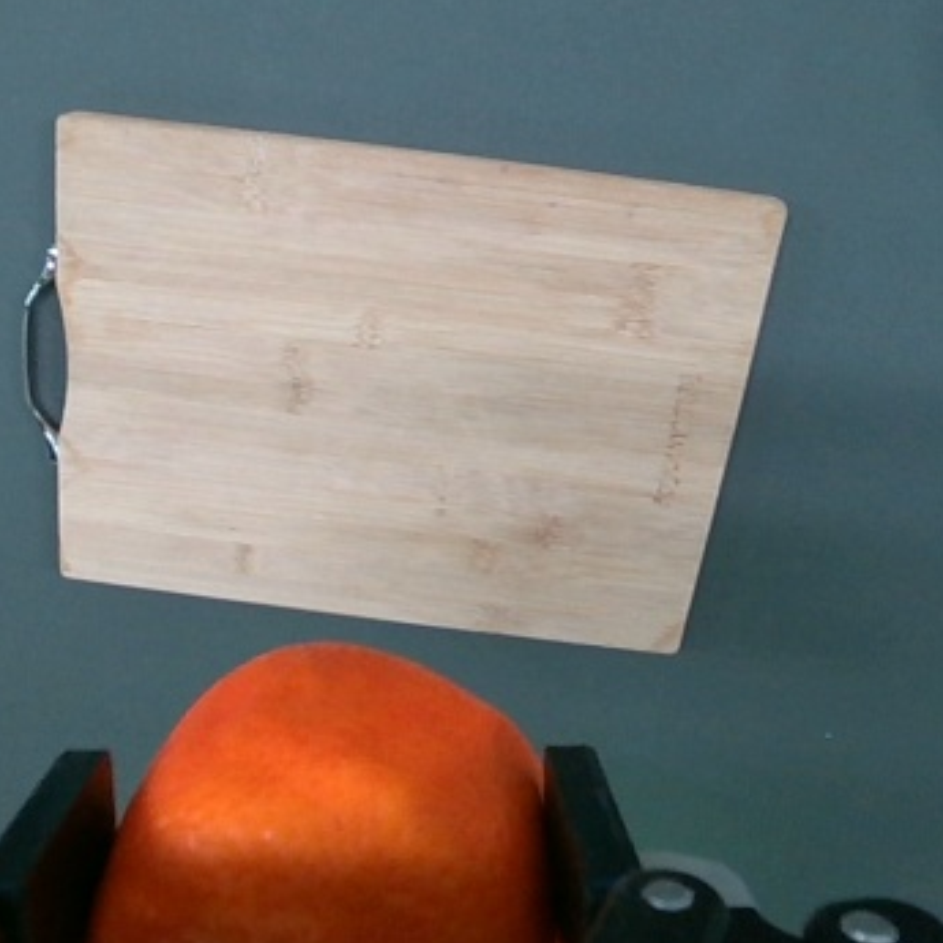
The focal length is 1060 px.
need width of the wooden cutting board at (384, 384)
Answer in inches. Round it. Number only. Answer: 13
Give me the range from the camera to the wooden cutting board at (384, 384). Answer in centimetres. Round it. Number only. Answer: 51
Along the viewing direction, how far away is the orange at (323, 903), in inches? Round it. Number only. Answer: 5
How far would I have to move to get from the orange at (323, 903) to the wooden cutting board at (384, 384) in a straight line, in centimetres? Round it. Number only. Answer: 39
